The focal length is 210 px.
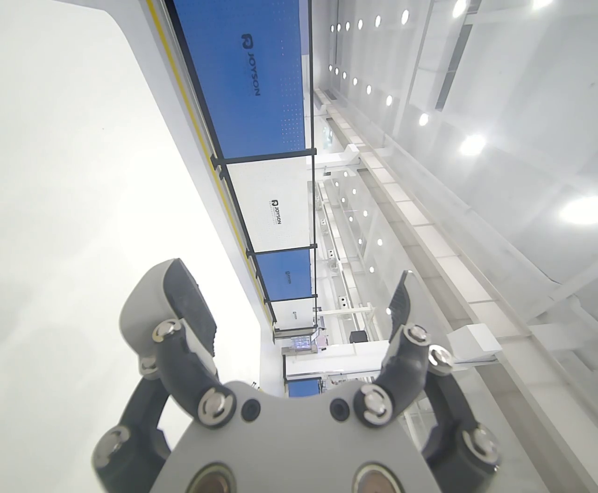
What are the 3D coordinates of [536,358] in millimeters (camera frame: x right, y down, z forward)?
(3167, 1388, 2727)

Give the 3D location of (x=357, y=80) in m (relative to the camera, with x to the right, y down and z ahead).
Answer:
(1.698, -4.646, 5.636)

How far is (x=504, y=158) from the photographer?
303.8cm

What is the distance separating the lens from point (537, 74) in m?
2.545

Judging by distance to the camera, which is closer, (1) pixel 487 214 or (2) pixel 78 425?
(2) pixel 78 425

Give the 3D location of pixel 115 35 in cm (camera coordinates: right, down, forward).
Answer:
(-21.0, -25.4, 24.6)

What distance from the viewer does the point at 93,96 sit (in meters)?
0.210

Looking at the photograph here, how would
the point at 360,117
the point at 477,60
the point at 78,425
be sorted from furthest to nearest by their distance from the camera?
the point at 360,117
the point at 477,60
the point at 78,425

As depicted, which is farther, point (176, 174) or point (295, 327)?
point (295, 327)

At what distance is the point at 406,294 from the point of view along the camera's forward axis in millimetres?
103

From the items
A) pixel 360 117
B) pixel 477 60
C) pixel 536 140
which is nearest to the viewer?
pixel 536 140

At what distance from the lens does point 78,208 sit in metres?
0.188

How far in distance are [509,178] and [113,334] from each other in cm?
448.2

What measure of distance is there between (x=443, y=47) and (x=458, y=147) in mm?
1652

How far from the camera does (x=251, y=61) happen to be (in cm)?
131.7

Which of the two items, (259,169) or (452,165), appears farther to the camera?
(452,165)

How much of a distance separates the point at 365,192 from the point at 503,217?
2995 mm

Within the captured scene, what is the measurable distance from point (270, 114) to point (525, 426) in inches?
176.42

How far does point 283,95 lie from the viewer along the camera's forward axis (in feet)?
4.652

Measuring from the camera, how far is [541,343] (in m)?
2.800

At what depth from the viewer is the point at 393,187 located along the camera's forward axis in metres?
4.909

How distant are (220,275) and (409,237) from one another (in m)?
4.891

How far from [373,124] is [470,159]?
107.10 inches
